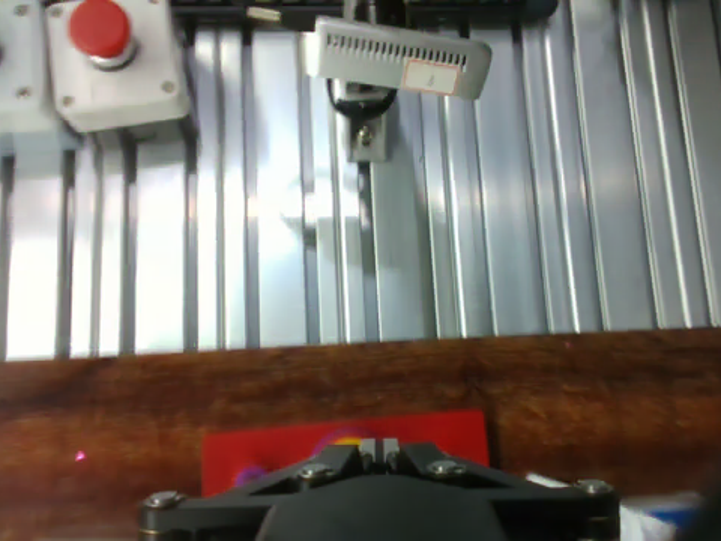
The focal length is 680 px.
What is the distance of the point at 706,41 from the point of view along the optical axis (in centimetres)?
49.4

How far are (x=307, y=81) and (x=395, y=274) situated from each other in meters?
0.15

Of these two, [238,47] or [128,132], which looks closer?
[128,132]

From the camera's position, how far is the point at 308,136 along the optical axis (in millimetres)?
471

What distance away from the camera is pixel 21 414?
42.8 cm

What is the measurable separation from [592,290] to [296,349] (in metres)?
0.20

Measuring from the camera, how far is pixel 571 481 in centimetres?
43.3

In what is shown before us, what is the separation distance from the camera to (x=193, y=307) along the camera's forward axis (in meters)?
0.45

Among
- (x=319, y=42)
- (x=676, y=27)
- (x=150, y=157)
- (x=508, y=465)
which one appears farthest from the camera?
(x=676, y=27)

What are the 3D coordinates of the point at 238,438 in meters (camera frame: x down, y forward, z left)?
(0.102, 0.420, 0.075)

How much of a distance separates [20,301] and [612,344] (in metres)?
0.39

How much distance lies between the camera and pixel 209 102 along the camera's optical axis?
0.47 metres

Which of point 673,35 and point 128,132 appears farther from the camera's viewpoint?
point 673,35

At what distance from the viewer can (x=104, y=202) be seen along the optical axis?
1.498ft

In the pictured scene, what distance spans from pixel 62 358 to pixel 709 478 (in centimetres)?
42.3

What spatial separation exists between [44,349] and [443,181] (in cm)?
28.1

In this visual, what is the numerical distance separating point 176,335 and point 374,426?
139 millimetres

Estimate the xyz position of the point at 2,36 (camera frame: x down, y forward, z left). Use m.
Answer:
(-0.131, 0.392, 0.201)

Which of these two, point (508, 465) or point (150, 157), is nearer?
point (508, 465)

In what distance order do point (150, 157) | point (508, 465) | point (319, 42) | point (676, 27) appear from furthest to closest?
1. point (676, 27)
2. point (150, 157)
3. point (508, 465)
4. point (319, 42)

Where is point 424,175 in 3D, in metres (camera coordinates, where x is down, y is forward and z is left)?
(-0.066, 0.470, -0.044)

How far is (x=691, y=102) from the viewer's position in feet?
1.59

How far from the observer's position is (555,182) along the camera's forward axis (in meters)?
0.47
